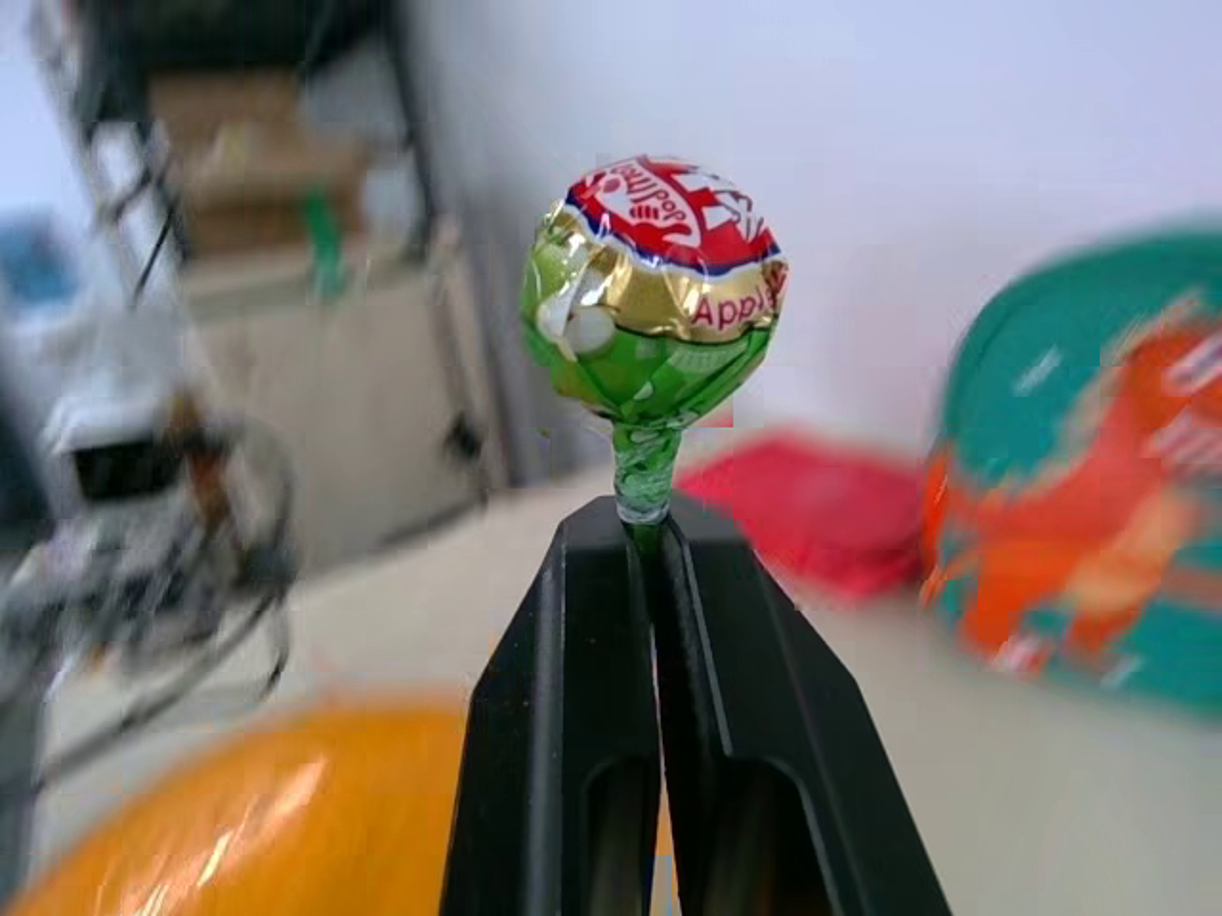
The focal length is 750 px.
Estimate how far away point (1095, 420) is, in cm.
41.8
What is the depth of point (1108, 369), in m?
0.41
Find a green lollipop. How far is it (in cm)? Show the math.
Location: (650, 287)
Opposite edges: (529, 254), (736, 388)
Span in pixels = √((736 − 529)² + (388 − 254)²) = 247 px
True span ≈ 2.6 cm
Distance from the camera = focal length × true span ÷ span in pixels = 750 × 2.6 ÷ 247 = 7.9 cm
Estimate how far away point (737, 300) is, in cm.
7.4
